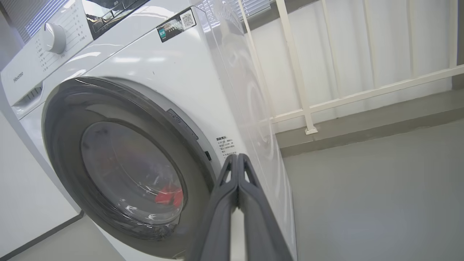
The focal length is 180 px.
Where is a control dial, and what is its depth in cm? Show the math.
Position in the image: (54, 37)
Edges: (53, 23), (54, 53)
Apparent size = √((54 − 53)² + (53 − 23)²) = 30 px
Physical size ≈ 5.3 cm
Distance = focal length × physical size ÷ apparent size = 180 × 5.3 ÷ 30 = 31.8 cm
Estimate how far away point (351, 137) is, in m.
0.938
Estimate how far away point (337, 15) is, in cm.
88.7
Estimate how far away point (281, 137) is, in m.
1.155
